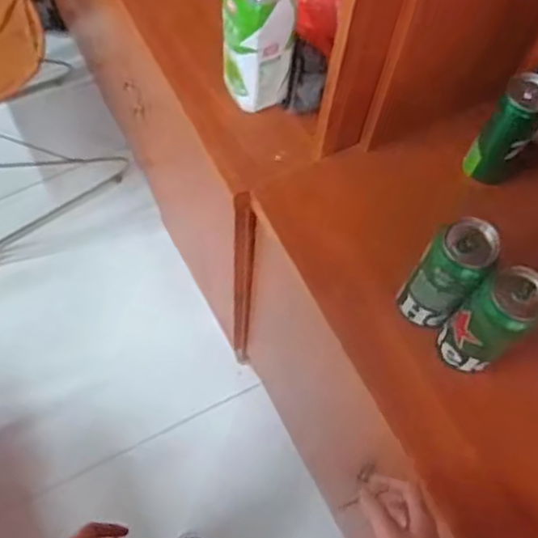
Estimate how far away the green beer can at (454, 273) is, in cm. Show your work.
Opposite edges: (487, 221), (409, 322)
Physical span ~ 13.4 cm
Span in the image = sqrt((487 - 409)**2 + (322 - 221)**2) = 128 px
Focal length ~ 610 px
Distance = focal length * physical span / span in the image = 610 * 13.4 / 128 = 63.9 cm
